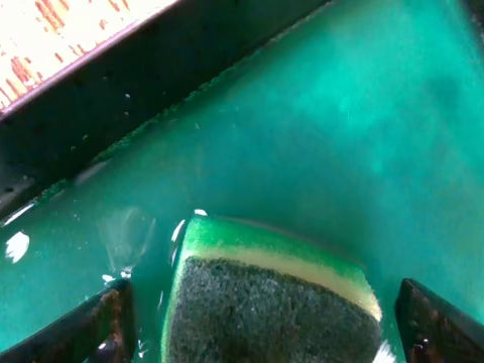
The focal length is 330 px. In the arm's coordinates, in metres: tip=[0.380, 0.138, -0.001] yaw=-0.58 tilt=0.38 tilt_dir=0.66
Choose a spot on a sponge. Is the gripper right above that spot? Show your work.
Sponge: pixel (272, 303)
Where the gripper would land: (265, 298)
Error right in the image ≈ 0.000 m
Error up in the image ≈ 0.006 m
Image right, in the arm's axes = (cos(yaw), sin(yaw)) = (cos(-0.58), sin(-0.58)) = (0.836, -0.548)
Image up, in the arm's axes = (-sin(yaw), cos(yaw)) = (0.548, 0.836)
Move = error right × image right + error up × image up = 0.000 × (0.836, -0.548) + 0.006 × (0.548, 0.836) = (0.003, 0.005) m
Target = tip + move = (0.380, 0.138) + (0.003, 0.005) = (0.383, 0.143) m
Length of the move = √(0.003² + 0.005²) = 0.006 m
Lined up (within 0.02 m)? 0.006 < 0.02, so yes
